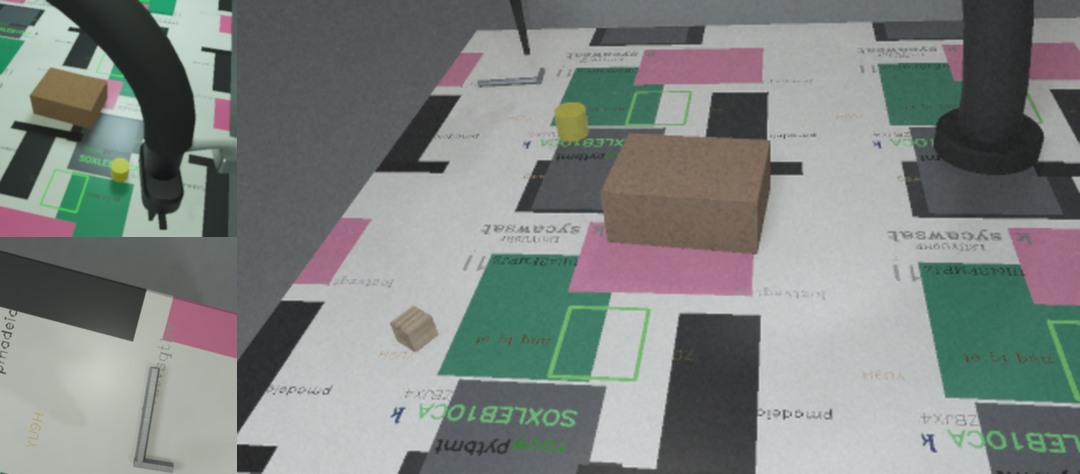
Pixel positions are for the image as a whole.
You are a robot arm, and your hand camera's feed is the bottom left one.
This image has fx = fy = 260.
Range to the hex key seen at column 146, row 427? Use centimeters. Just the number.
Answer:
18.1
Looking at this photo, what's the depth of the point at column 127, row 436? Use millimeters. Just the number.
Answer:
188
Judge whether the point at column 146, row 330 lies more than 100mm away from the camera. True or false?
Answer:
True
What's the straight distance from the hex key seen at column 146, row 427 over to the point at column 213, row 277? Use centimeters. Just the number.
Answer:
105.1
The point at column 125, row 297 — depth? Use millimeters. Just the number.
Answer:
185
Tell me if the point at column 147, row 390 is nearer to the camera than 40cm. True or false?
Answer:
True
